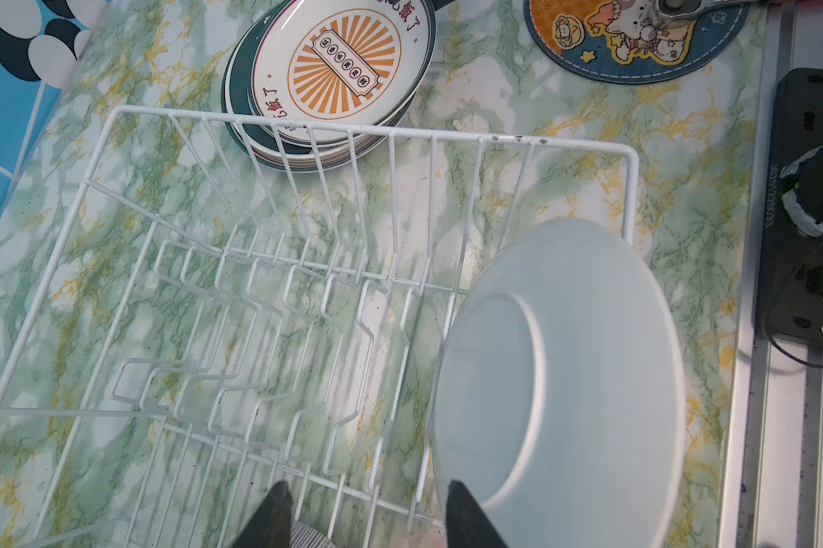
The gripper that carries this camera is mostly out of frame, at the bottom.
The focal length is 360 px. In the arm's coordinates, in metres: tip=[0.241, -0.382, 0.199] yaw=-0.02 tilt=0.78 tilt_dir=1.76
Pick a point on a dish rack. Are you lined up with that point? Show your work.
Dish rack: at (263, 339)
Spot straight below the gripper: (411, 443)
Gap right in the picture ≈ -0.126 m
Gap up in the picture ≈ 0.080 m
Picture right, in the arm's axes = (cos(yaw), sin(yaw)) = (cos(-0.02), sin(-0.02)) = (1.000, -0.020)
Picture up, in the arm's axes = (-sin(yaw), cos(yaw)) = (0.020, 1.000)
Move = gap right × picture right + gap up × picture up = -0.126 × (1.000, -0.020) + 0.080 × (0.020, 1.000) = (-0.124, 0.083) m
Target = tip + move = (0.241, -0.382) + (-0.124, 0.083) = (0.117, -0.299) m
Length of the move = √((-0.124)² + 0.083²) = 0.149 m
Lined up (within 0.02 m)? 0.149 ≥ 0.02, so no
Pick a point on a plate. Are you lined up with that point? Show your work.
Plate: at (341, 64)
Spot straight below the gripper: (411, 443)
Gap right in the picture ≈ -0.051 m
Gap up in the picture ≈ 0.315 m
Picture right, in the arm's axes = (cos(yaw), sin(yaw)) = (cos(-0.02), sin(-0.02)) = (1.000, -0.020)
Picture up, in the arm's axes = (-sin(yaw), cos(yaw)) = (0.020, 1.000)
Move = gap right × picture right + gap up × picture up = -0.051 × (1.000, -0.020) + 0.315 × (0.020, 1.000) = (-0.045, 0.316) m
Target = tip + move = (0.241, -0.382) + (-0.045, 0.316) = (0.196, -0.066) m
Length of the move = √((-0.045)² + 0.316²) = 0.319 m
Lined up (within 0.02 m)? 0.319 ≥ 0.02, so no
